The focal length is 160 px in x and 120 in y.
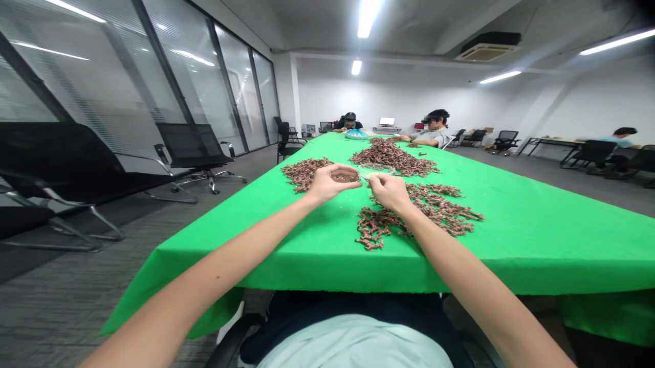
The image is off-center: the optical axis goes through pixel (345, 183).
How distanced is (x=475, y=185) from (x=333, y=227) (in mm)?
628

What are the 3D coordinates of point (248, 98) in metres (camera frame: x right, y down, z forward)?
(-3.324, -3.854, 5.536)

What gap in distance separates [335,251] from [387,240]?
0.348 feet

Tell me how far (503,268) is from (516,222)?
175mm

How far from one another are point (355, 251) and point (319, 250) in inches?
2.56

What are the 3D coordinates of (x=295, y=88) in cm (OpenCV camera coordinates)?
(-131.1, -335.9, 429.0)

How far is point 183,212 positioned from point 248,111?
19.828 ft

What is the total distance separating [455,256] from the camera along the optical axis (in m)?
0.247

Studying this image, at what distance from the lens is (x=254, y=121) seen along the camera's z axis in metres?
5.745

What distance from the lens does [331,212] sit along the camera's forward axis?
40.6 centimetres

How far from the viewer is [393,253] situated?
0.965 ft

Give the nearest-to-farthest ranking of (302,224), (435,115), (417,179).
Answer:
(302,224) < (417,179) < (435,115)

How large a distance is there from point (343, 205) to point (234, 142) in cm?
431.5

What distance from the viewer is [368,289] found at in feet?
1.128

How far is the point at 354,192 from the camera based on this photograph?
1.723 ft

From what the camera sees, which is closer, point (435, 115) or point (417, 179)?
point (417, 179)

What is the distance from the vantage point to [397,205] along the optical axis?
12.66 inches

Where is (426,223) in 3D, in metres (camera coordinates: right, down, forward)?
(0.146, 0.095, 0.290)

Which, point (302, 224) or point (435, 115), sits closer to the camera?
point (302, 224)

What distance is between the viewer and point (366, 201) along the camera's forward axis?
1.532 ft

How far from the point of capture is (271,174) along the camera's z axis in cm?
62.4

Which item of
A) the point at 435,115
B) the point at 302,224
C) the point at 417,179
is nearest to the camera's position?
the point at 302,224
